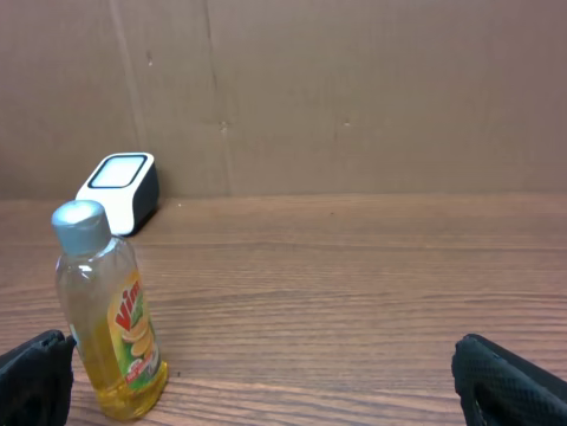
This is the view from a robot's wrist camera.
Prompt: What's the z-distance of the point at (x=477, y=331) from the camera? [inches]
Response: roughly 13.5 inches

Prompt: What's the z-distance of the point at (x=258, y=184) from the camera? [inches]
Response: roughly 25.2 inches

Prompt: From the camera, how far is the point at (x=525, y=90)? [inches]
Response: roughly 21.0 inches

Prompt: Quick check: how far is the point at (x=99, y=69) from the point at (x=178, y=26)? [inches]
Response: roughly 5.9 inches

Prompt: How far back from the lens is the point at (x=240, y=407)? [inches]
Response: roughly 11.3 inches

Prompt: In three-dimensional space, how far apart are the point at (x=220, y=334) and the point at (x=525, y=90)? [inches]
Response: roughly 20.2 inches

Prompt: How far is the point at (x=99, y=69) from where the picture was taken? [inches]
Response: roughly 23.2 inches

